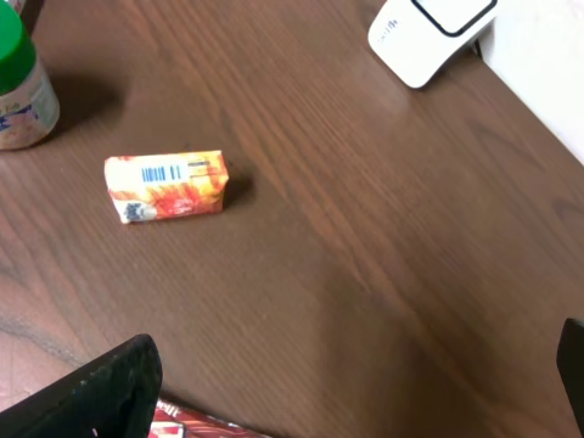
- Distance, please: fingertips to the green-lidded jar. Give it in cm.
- 27.7 centimeters
